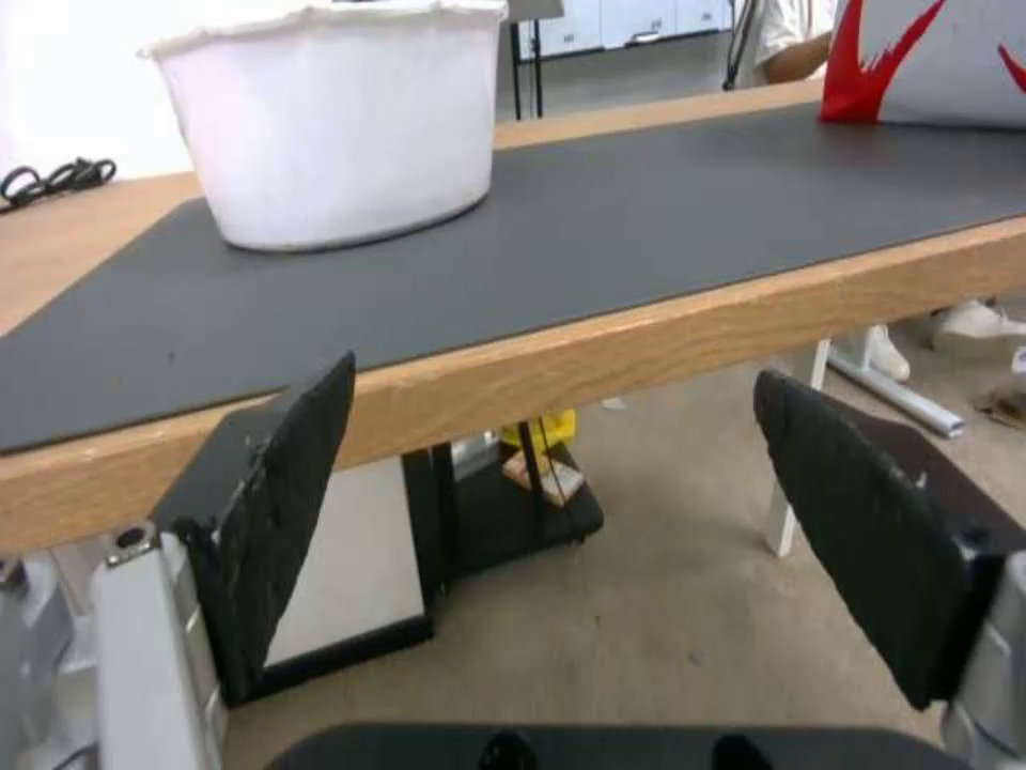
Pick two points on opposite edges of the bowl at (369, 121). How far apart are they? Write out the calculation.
True span: about 19.0 cm
Endpoints: (182, 134), (495, 113)
Span in pixels = sqrt((495 - 182)^2 + (134 - 113)^2) = 314 px
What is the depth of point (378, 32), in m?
0.269
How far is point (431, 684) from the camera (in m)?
1.014
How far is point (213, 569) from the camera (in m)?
0.076
